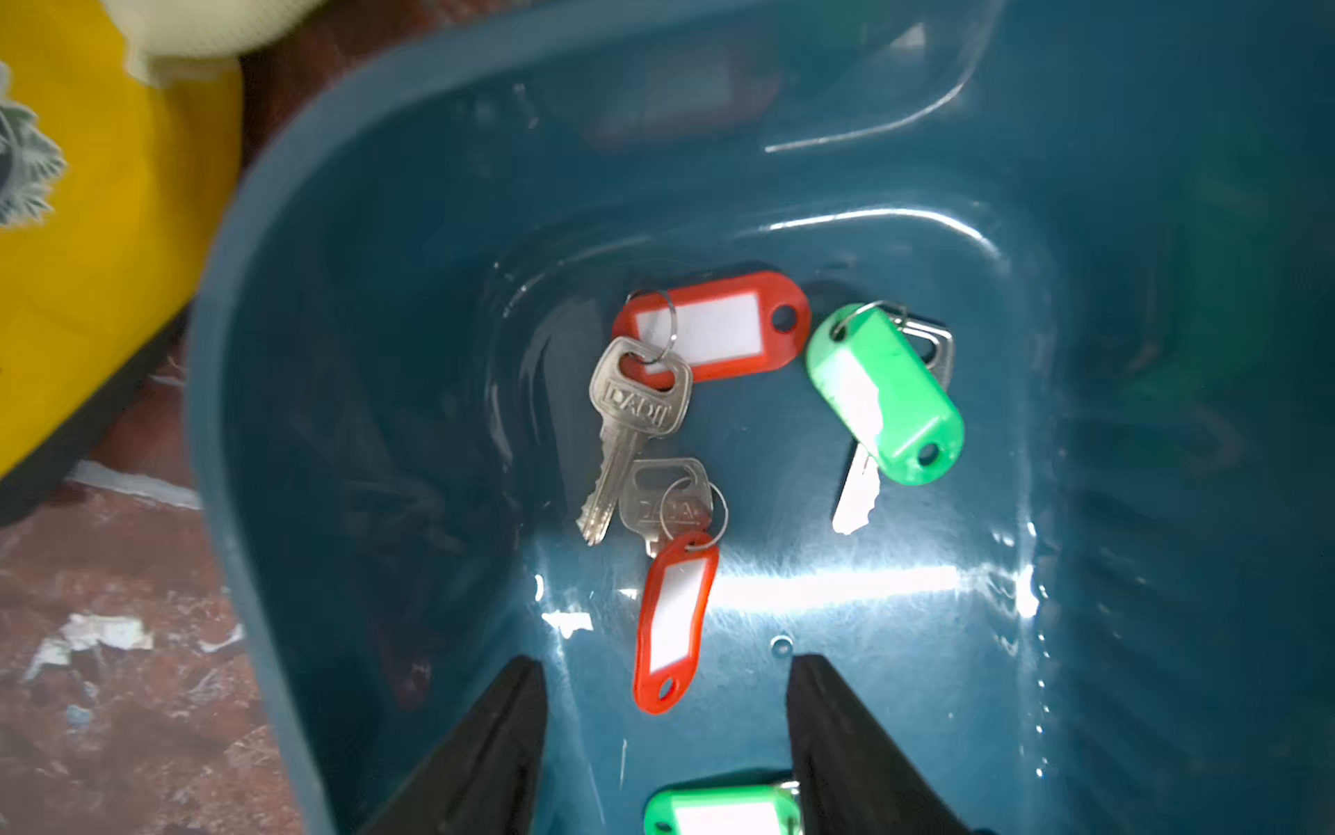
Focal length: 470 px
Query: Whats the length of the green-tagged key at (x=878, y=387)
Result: 1.8 in, roughly.
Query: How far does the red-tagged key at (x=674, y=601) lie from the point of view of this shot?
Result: It's about 4.8 in away.
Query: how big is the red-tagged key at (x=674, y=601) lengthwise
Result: About 1.9 in.
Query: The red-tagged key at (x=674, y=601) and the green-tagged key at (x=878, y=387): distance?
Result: Around 2.8 in, point to point.
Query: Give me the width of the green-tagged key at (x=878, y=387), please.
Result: I'd estimate 1.2 in.
